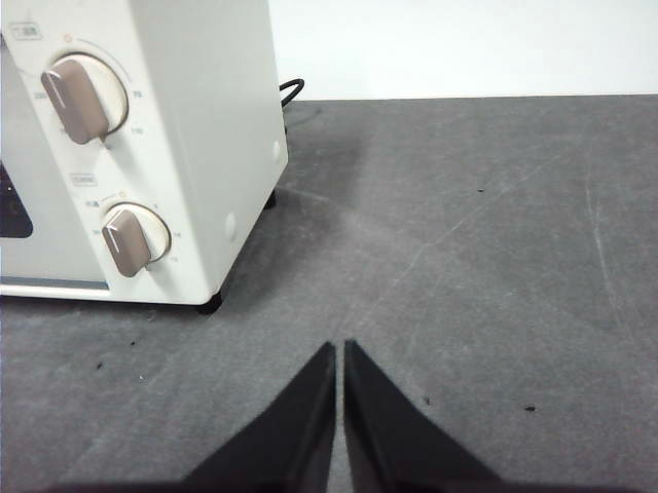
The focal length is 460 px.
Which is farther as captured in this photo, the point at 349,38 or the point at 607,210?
the point at 349,38

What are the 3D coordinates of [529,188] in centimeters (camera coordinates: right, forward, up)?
(18.3, 44.2, 5.4)

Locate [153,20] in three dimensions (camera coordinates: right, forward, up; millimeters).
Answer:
(-80, 204, 99)

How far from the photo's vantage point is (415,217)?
0.409 metres

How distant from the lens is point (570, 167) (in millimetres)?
474

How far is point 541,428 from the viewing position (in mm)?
232

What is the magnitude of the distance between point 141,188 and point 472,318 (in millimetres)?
211

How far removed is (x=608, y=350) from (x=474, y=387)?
8.6 centimetres

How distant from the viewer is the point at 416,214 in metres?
0.412

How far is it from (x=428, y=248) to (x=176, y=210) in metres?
0.202

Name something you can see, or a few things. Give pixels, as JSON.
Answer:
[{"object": "black cable", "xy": [294, 92]}]

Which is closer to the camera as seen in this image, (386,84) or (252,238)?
(252,238)

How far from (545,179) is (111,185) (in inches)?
15.23

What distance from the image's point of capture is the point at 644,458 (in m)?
0.215

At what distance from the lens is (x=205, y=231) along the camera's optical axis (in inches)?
10.29

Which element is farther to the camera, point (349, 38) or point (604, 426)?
point (349, 38)

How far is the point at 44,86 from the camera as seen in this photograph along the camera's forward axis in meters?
0.194

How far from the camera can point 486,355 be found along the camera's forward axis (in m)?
0.273
